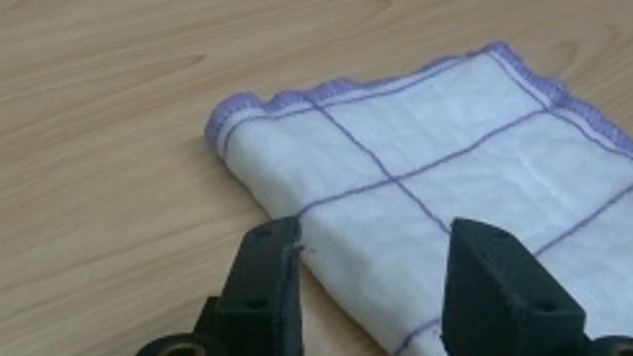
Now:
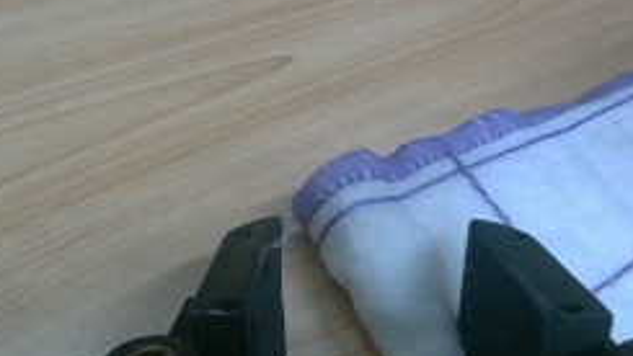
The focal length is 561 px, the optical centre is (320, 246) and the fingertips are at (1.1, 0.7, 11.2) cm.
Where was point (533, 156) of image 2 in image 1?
[366, 104]
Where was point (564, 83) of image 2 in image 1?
[398, 67]
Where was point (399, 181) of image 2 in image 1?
[274, 111]
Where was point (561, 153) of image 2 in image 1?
[388, 104]
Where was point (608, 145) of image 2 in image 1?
[421, 100]
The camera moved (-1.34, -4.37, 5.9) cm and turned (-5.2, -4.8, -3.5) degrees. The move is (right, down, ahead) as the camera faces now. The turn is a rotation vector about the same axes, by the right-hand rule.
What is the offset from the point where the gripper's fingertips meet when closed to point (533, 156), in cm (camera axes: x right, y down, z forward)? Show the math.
Same point in image 1: (366, 104)
Lens distortion: small
With the camera's turn undone = (366, 104) rotated by (5.2, 4.8, 3.5) degrees = (426, 51)
Parallax in x = 426 - 533 = -107 px
Pixels from centre = 426 - 320 = 106 px
Depth = (focal length * move right - pixels from centre * move ahead) / parallax = (561 * (-1.34) - 106 * 5.9) / (-107) = (-751.74 - 625.4) / (-107) = -1377.14 / (-107) = 12.9 cm
Right of the camera = (x - centre x) * depth / focal length = (533 - 320) * 12.9 / 561 = 4.9 cm
Down from the camera = (y - centre y) * depth / focal length = (156 - 246) * 12.9 / 561 = -2.1 cm
Offset = (right, down, depth) - fingertips = (4.9, -2.1, 12.9) - (1.1, 0.7, 11.2) = (3.8, -2.8, 1.7) cm
Between the fingers? no
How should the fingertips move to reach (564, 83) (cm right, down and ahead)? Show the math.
Same point in image 1: (398, 67)
Lens distortion: small
With the camera's turn undone = (398, 67) rotated by (5.2, 4.8, 3.5) degrees = (463, 12)
Parallax in x = 463 - 564 = -101 px
Pixels from centre = 463 - 320 = 143 px
Depth = (focal length * move right - pixels from centre * move ahead) / parallax = (561 * (-1.34) - 143 * 5.9) / (-101) = (-751.74 - 843.7) / (-101) = -1595.44 / (-101) = 15.8 cm
Right of the camera = (x - centre x) * depth / focal length = (564 - 320) * 15.8 / 561 = 6.9 cm
Down from the camera = (y - centre y) * depth / focal length = (83 - 246) * 15.8 / 561 = -4.6 cm
Offset = (right, down, depth) - fingertips = (6.9, -4.6, 15.8) - (1.1, 0.7, 11.2) = (5.8, -5.3, 4.6) cm
Between the fingers? no
